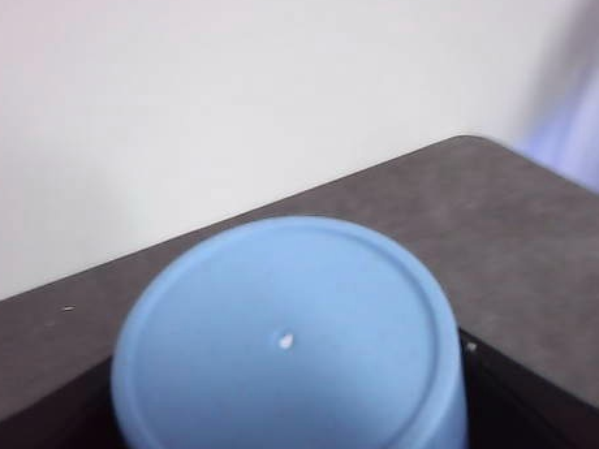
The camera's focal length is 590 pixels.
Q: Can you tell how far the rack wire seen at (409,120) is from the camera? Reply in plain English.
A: No rack wire in view, so I can't say.
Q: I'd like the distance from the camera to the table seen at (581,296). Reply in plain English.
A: In camera coordinates, the table seen at (581,296) has a depth of 28.9 inches.
